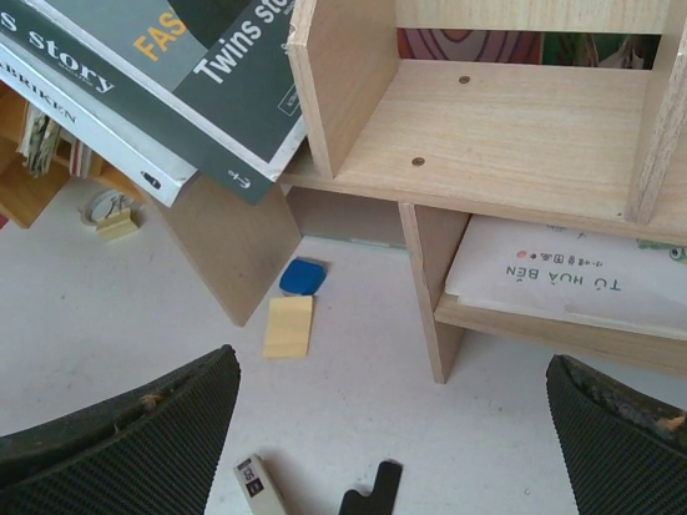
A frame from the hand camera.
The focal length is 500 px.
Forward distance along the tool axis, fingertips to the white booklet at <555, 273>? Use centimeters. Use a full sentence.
The axial distance from the jaws to the white booklet at <555, 273> is 18 centimeters.
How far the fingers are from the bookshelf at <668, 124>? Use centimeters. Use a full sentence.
The Euclidean distance from the gripper fingertips to the bookshelf at <668, 124> is 16 centimeters.
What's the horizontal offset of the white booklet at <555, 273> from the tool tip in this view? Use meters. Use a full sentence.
Lining my fingers up with the white booklet at <555, 273> takes a sideways move of 0.12 meters right.
